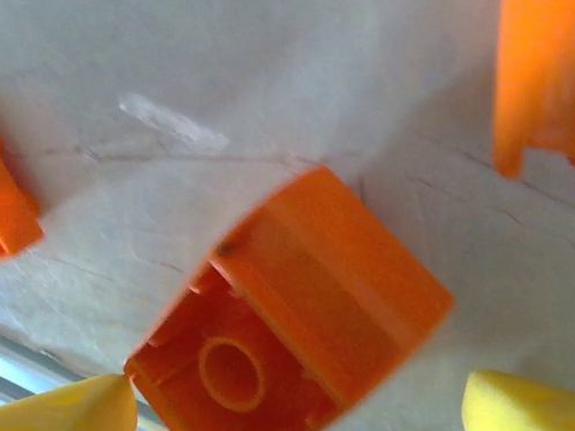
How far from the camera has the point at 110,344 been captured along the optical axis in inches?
4.45

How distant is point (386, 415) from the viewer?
101 mm

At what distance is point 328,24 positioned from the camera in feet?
0.238

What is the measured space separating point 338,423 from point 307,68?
0.080 metres

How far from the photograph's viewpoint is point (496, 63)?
2.71 inches

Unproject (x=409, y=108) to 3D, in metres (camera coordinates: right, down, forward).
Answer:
(0.020, -0.018, 0.074)

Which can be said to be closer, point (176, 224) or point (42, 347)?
point (176, 224)

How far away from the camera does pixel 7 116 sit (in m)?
0.094

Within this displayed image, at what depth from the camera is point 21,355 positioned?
0.122 m

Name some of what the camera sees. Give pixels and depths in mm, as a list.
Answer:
- orange lego (293, 328): 68 mm

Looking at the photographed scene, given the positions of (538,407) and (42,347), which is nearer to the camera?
(538,407)

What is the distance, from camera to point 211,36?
0.254 feet

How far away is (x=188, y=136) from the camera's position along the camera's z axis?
8.6cm

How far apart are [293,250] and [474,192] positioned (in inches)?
1.33

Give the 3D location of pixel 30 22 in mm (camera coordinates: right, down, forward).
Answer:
(-48, -36, 84)

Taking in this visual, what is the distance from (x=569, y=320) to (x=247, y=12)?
7.9 centimetres

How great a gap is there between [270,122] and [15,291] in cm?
8.3

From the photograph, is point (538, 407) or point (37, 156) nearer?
point (538, 407)
